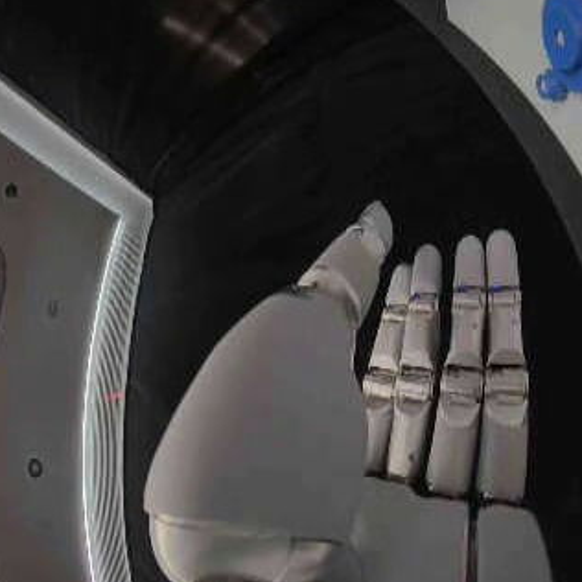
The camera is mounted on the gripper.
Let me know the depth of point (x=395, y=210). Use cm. 65.5 centimetres.
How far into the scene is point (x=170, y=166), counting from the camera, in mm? 1627 millimetres.
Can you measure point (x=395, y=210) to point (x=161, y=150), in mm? 1571 millimetres.
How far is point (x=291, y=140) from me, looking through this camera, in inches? 39.9 inches.
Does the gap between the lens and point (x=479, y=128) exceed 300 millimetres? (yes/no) Yes.
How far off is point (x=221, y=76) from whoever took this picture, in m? 1.260 metres.
